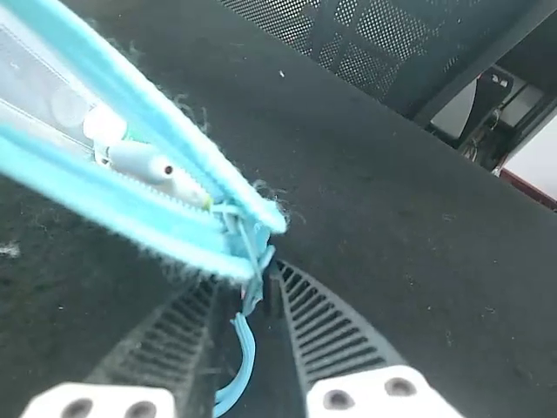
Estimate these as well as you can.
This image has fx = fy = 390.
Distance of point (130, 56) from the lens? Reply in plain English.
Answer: It's 362 millimetres away.
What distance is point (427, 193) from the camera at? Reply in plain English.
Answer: Somewhere near 361 millimetres.
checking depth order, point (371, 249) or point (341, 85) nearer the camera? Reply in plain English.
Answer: Should be point (371, 249).
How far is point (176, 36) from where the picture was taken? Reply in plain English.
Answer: Roughly 400 millimetres.
